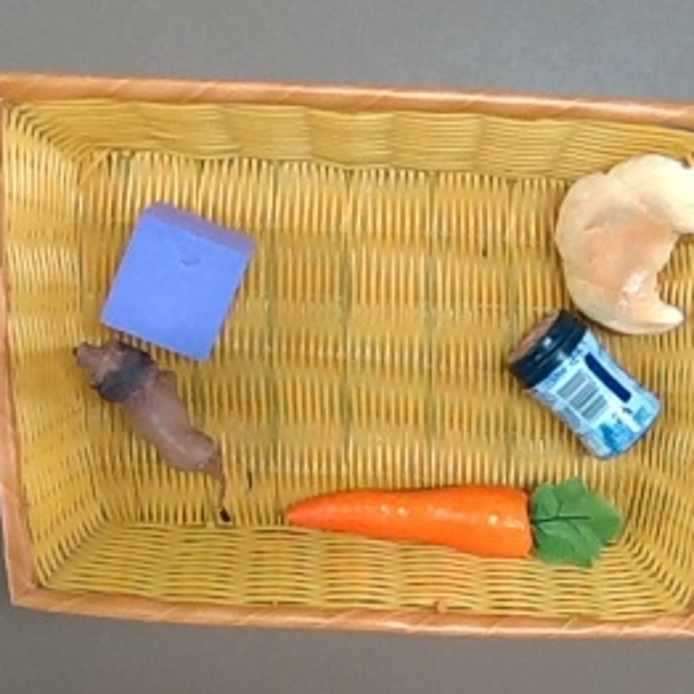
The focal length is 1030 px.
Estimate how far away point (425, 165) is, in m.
0.567
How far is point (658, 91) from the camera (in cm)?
56.8
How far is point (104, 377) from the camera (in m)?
0.529
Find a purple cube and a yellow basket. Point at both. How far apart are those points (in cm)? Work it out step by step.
Purple cube: at (184, 263), depth ≈ 52.3 cm
Yellow basket: at (396, 210), depth ≈ 57.6 cm
Difference in the image plane ≈ 11.5 cm
Depth difference = 57.6 - 52.3 = 5.3 cm
Distance = sqrt(difference in the image plane^2 + depth difference^2) = sqrt(11.5^2 + 5.3^2) = 12.7 cm
